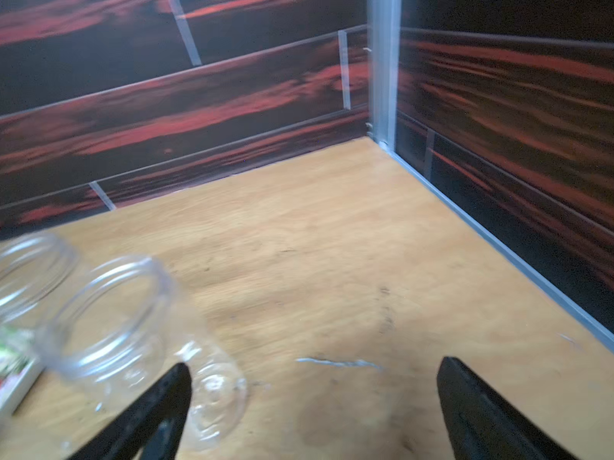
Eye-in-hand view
From the lens, the spot at pixel 159,257 is about thirteen inches away.
The distance between the lens and the spot at pixel 376,248 is eleven inches.
The camera depth at the spot at pixel 94,128 is fifteen inches.
For the spot at pixel 241,306 versus the spot at pixel 499,427, the deeper object is the spot at pixel 241,306.
In this photo, of the spot at pixel 125,412 and the spot at pixel 296,277, the more distant one is the spot at pixel 296,277.
